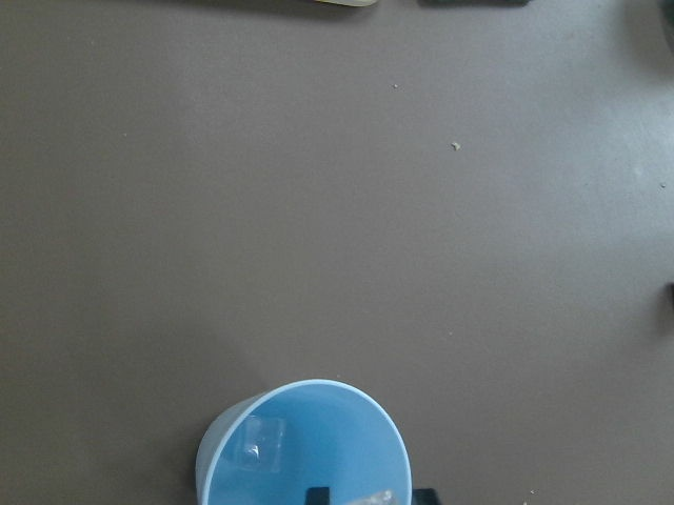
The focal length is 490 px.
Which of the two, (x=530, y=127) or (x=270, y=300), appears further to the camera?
(x=530, y=127)

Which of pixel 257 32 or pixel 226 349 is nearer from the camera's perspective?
pixel 226 349

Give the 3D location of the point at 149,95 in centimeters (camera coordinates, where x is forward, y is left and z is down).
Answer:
(25.9, 10.0, -8.5)

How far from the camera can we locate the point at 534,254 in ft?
1.141

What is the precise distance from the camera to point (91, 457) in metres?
0.211

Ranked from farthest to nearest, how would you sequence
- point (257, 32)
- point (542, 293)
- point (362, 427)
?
point (542, 293) → point (257, 32) → point (362, 427)

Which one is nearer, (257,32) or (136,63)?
(136,63)

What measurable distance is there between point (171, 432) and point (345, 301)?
11.2 centimetres

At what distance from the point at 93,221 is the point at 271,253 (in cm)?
8.8

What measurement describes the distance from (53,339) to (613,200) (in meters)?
0.403

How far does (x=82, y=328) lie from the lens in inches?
8.70

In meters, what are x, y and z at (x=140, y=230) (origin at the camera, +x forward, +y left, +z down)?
(0.241, 0.097, -0.012)

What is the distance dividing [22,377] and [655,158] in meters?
0.498

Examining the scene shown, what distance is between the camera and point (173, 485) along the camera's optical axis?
221 mm

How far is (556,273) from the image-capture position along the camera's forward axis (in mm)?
353

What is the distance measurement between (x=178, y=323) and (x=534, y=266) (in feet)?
0.794

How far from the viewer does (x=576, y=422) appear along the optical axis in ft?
1.075

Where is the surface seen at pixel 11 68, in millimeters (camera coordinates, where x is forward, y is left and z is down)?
(234, 157, -90)

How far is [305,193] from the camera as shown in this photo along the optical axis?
28.4 centimetres

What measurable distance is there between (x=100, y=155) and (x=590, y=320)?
33.6cm

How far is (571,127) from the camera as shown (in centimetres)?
39.8

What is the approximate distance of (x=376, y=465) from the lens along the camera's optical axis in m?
0.194

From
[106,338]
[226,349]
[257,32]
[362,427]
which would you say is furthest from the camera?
[257,32]
